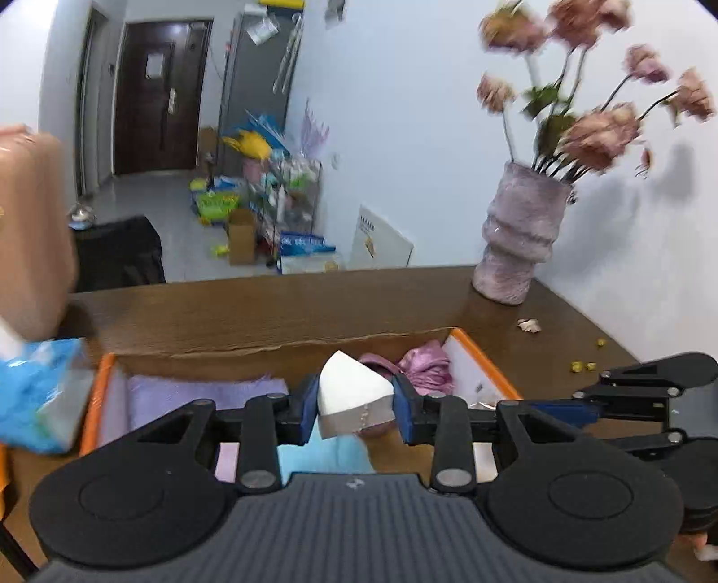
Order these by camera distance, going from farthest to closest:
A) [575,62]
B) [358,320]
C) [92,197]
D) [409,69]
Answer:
[92,197]
[409,69]
[575,62]
[358,320]

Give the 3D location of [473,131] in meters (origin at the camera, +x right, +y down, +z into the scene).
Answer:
(0.338, -0.495, 0.857)

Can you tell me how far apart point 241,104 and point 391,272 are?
8.181 ft

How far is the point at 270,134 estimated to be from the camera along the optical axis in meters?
2.10

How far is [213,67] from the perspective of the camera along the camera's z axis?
124.02 inches

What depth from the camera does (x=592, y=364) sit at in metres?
0.44

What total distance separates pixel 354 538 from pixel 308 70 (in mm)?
2562

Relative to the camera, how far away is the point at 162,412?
0.22 meters

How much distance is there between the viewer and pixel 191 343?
34.1cm

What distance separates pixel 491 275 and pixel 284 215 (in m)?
1.59

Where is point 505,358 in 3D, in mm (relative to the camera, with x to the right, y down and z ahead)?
(203, 82, 426)

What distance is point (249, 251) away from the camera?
195.0 cm

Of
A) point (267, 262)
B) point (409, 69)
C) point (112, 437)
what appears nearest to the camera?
point (112, 437)

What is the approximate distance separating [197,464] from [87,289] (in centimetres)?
105.5

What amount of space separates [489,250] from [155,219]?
274.1cm

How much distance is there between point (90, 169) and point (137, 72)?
4.685ft

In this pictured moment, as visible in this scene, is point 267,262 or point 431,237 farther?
point 267,262

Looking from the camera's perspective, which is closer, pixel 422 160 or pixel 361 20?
pixel 422 160

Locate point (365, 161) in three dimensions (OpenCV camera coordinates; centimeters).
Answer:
(3.0, -62.4, 142.8)

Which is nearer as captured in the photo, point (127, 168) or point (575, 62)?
point (575, 62)

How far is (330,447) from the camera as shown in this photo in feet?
0.72

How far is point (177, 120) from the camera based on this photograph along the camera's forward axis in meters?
3.35

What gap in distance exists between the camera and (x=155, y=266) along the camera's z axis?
2.864 ft
